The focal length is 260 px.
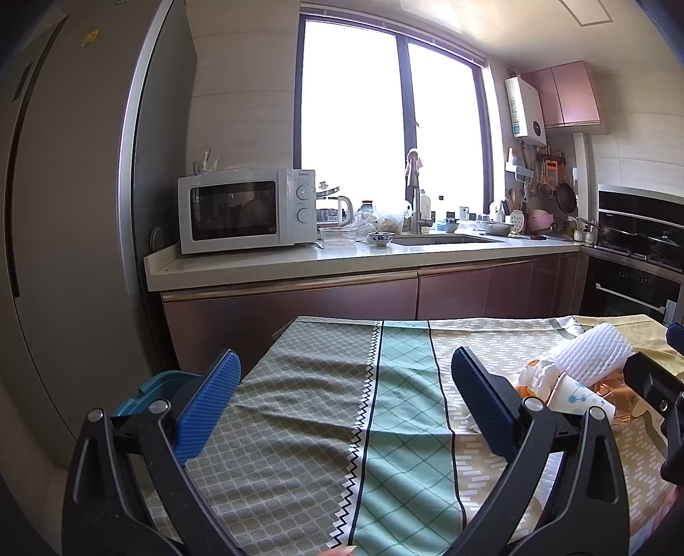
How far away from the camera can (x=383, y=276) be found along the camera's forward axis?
73.0 cm

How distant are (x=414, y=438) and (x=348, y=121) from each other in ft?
4.78

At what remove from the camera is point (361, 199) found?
4.460ft

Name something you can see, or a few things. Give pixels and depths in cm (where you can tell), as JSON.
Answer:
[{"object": "kitchen counter", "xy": [273, 265], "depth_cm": 62.1}, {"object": "teal bin", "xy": [164, 385], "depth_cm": 35.6}, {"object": "cup", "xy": [574, 397]}, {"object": "white microwave", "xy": [246, 210], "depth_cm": 75.2}, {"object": "tall grey fridge", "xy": [72, 205]}, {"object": "sink", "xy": [444, 239]}]

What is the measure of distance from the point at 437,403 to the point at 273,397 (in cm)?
18.9

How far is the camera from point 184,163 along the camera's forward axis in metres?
0.92

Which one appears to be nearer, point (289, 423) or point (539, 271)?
point (289, 423)

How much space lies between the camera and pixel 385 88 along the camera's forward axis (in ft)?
4.19

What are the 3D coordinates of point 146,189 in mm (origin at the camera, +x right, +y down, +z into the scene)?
(-537, -235, 536)

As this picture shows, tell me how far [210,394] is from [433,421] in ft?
0.79

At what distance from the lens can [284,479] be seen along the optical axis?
0.558ft

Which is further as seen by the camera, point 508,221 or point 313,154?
point 508,221

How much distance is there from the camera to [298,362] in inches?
13.79

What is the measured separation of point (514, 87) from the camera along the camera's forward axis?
1309 mm

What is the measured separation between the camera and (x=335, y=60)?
114.6 centimetres

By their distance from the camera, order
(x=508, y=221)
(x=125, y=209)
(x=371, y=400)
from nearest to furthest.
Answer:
(x=371, y=400)
(x=125, y=209)
(x=508, y=221)

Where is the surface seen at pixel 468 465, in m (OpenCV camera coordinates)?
(0.111, 0.170, 0.173)

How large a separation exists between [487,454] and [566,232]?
84.93 inches
